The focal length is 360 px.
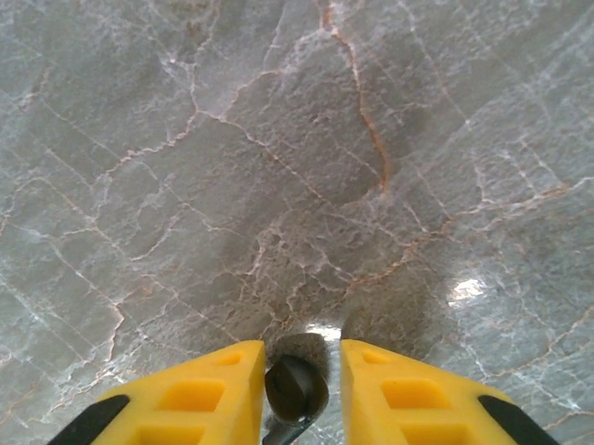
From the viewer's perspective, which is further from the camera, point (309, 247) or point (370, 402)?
point (309, 247)

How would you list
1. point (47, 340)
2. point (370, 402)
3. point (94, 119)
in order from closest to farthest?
point (370, 402), point (94, 119), point (47, 340)

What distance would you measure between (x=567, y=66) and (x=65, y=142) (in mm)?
107

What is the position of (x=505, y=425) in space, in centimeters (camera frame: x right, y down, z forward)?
(3.1, 3.2, 5.5)

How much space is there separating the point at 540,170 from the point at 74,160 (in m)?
0.103

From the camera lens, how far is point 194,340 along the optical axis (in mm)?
97

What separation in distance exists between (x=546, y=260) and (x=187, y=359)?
0.302 feet

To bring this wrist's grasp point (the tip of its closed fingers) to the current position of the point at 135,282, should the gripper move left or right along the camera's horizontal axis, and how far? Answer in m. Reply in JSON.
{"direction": "left", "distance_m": 0.043}

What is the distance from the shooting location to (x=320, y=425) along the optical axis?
0.101 metres

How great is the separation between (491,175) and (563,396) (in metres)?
0.060

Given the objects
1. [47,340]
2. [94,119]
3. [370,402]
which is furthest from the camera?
[47,340]

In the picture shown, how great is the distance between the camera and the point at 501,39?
67 millimetres

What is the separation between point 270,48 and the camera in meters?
0.072

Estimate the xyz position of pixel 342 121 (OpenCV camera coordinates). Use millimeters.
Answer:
(9, -20, 75)

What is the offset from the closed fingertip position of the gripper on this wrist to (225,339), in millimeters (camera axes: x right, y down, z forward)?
(-20, -3, 2)

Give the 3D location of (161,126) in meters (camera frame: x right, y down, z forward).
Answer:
(-0.031, -0.021, 0.080)

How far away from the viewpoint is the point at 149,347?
0.327ft

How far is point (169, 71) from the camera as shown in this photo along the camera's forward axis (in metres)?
0.076

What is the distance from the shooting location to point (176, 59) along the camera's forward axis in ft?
0.247

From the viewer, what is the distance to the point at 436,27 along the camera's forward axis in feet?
0.221

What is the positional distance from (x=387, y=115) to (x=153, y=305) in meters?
0.075

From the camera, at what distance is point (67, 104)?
8.1cm

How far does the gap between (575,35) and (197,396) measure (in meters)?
0.098

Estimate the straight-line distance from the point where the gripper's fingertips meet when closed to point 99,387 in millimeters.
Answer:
63

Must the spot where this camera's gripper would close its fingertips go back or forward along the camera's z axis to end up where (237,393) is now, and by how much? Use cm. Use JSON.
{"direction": "back", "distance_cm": 2.9}

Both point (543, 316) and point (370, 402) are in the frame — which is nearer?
point (370, 402)
